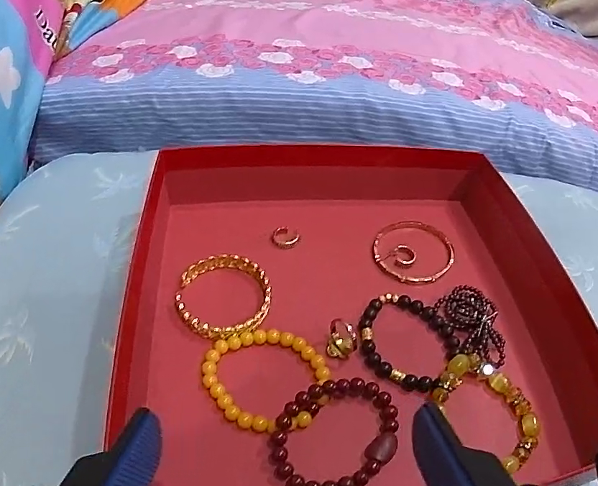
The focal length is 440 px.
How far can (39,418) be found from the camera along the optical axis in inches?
7.55

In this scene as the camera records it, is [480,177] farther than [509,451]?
Yes

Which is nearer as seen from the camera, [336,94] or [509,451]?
[509,451]

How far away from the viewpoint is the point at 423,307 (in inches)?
10.19

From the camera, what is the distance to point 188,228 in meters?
0.301

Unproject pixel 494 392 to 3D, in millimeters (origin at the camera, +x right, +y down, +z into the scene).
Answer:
(110, 81, 220)

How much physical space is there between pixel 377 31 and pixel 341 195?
38.2cm

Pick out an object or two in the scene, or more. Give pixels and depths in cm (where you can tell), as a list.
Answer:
- thin rose-gold bangle (413,252)
- red tray (557,287): 23.2 cm
- gold chain bangle (223,297)
- black bead bracelet (410,346)
- dark red bead bracelet (336,438)
- yellow bead bracelet (262,377)

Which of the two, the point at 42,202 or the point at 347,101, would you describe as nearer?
the point at 42,202

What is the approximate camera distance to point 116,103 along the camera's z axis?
401 mm

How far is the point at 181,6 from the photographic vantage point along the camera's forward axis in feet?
2.080

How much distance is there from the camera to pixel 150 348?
0.227 m

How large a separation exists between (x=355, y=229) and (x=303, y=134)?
0.152 m

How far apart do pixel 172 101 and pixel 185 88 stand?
17 mm

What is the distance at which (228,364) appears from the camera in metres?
0.226

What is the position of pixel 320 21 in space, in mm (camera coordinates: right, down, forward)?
(33, -324, 588)

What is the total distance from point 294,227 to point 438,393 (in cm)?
15.2

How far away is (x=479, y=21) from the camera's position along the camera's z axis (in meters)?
0.766
